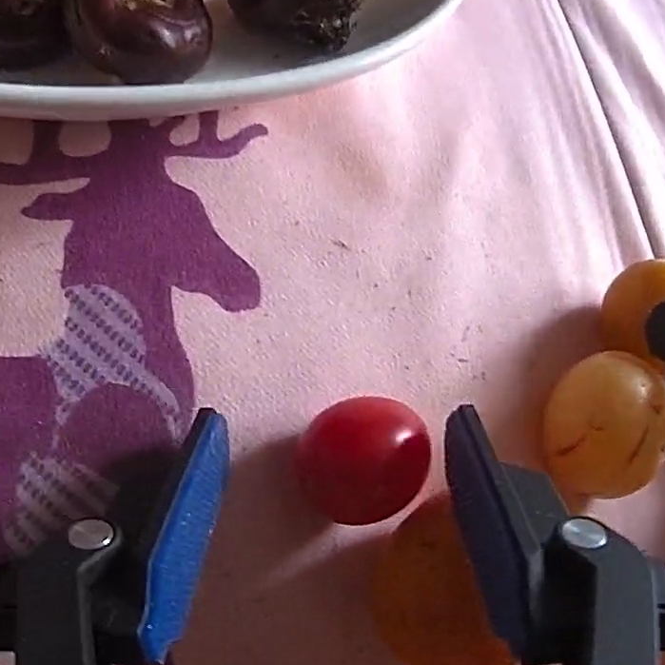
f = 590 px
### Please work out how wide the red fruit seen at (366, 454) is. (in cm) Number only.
2.9

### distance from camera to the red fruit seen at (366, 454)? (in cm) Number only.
11.6

